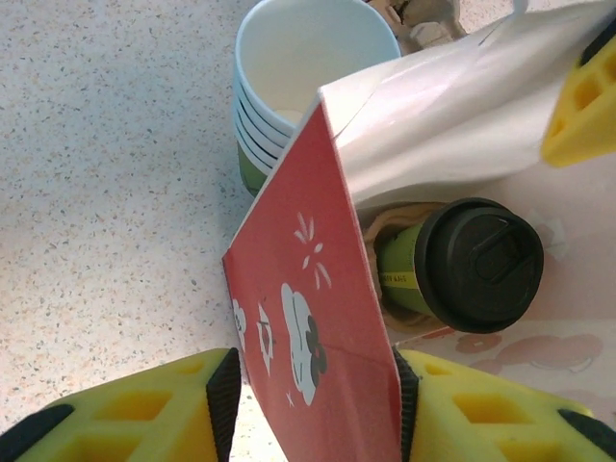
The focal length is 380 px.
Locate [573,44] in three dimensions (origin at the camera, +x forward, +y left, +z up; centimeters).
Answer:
(13.7, -9.8, 6.9)

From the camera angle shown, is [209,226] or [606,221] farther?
[209,226]

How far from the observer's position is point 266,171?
0.241 metres

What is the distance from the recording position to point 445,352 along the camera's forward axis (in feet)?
0.875

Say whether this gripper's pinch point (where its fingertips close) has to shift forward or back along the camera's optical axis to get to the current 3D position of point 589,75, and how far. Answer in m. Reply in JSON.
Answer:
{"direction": "forward", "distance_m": 0.041}

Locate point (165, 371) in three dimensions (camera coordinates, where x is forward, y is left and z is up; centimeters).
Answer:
(7.5, 2.9, -2.8)

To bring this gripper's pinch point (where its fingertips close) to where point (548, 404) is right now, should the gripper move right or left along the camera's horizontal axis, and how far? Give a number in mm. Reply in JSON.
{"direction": "right", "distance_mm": 40}

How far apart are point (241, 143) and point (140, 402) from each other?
0.197 metres

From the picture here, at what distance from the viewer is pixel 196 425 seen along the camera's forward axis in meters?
0.065

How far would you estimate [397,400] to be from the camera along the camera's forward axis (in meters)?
0.080

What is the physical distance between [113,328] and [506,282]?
288 mm

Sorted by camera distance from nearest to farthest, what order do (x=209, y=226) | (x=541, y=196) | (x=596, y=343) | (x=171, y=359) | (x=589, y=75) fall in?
(x=589, y=75)
(x=596, y=343)
(x=541, y=196)
(x=171, y=359)
(x=209, y=226)

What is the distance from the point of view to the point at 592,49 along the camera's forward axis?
136 mm

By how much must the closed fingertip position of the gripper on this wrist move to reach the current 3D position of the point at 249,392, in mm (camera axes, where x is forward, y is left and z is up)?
(215, 49, -99)

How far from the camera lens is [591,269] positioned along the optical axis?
0.214 metres

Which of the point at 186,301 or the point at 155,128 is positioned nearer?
the point at 186,301

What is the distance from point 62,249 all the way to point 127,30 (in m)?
0.212

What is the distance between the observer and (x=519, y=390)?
0.222ft

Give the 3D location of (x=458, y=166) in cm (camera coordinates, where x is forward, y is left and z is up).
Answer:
(22.6, -9.1, 3.8)

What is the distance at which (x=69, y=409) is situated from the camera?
0.061m

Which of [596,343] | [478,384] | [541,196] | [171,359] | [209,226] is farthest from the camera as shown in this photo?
[209,226]

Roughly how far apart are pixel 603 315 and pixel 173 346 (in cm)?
29.3

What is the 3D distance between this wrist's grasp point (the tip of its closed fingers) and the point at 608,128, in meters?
0.136

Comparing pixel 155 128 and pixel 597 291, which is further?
pixel 155 128

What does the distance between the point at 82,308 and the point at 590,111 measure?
33.7cm

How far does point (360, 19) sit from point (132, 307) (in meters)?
0.264

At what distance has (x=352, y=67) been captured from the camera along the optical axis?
8.96 inches
